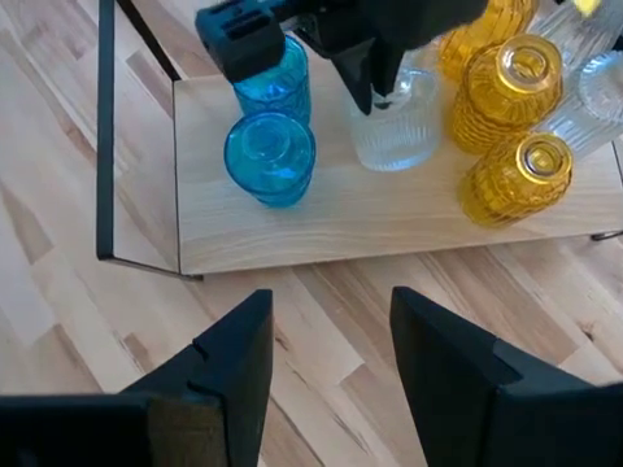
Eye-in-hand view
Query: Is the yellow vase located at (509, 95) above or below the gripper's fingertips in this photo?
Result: above
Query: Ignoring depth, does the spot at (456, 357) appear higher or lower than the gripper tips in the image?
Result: lower
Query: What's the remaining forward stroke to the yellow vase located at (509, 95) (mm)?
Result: 219 millimetres
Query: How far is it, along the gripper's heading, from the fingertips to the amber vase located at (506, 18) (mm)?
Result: 260 millimetres
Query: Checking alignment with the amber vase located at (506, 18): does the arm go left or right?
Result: right
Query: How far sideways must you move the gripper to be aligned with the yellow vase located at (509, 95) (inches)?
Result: right by 5.6 inches
